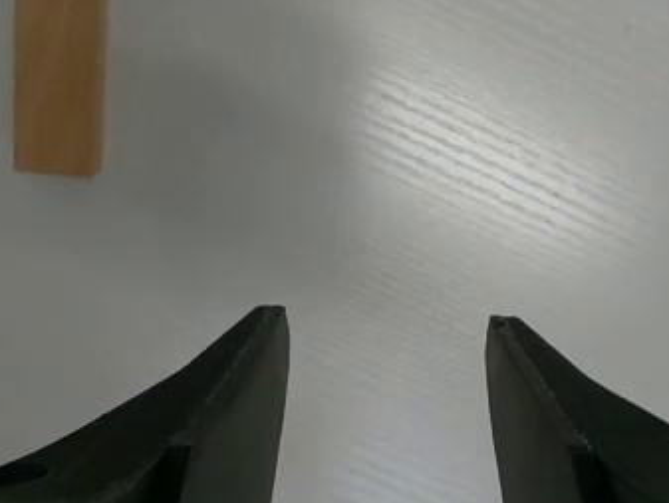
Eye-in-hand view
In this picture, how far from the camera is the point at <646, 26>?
I'd estimate 26.4 cm.
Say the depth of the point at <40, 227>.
About 27.1 cm from the camera.
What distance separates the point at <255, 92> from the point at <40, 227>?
roughly 8.6 cm
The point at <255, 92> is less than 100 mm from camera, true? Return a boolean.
False
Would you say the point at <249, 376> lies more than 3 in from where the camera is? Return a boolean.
True
